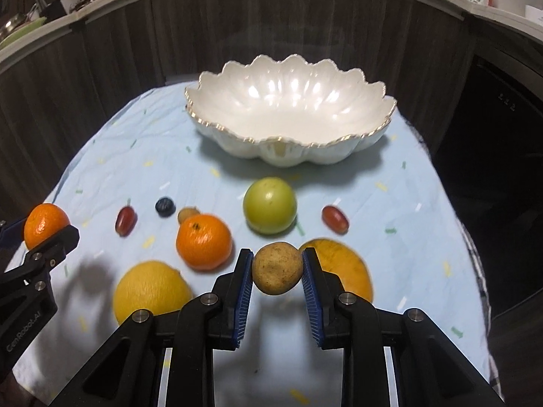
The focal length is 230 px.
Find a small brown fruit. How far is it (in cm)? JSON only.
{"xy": [277, 267], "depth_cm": 9.6}
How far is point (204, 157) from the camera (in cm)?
28.5
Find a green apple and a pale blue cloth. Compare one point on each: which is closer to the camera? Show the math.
Green apple: at (269, 204), depth ~ 18.6 cm
Pale blue cloth: at (404, 199), depth ~ 23.1 cm
Comparison: 18.6 < 23.1
Closer to the camera: green apple
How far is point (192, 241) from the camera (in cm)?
16.6
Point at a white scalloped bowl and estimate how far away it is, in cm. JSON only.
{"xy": [292, 112], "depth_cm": 35.8}
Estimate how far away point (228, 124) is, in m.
0.32
